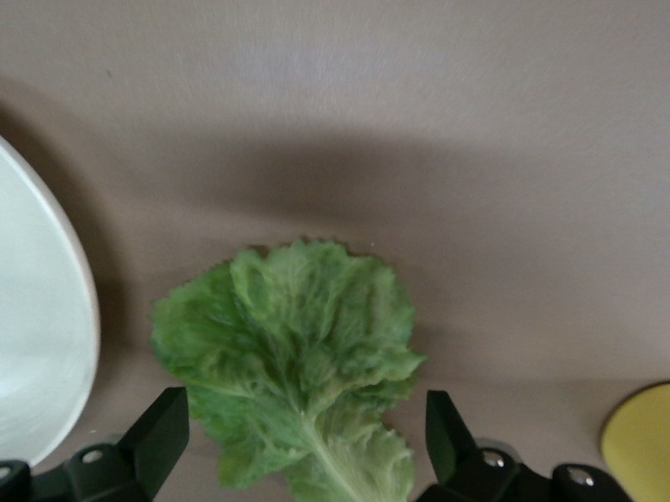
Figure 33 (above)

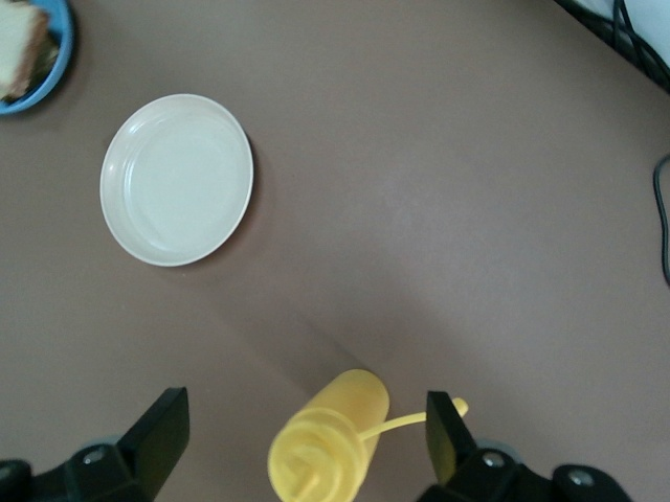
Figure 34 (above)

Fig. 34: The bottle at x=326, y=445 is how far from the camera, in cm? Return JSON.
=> {"estimate_cm": 25.5}
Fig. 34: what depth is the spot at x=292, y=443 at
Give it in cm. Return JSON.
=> {"estimate_cm": 25.9}
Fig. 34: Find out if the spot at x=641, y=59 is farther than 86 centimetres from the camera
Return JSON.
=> {"estimate": false}
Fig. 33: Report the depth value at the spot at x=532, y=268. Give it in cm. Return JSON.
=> {"estimate_cm": 18.0}
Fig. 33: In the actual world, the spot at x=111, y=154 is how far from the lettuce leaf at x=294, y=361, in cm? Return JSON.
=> {"estimate_cm": 11.6}
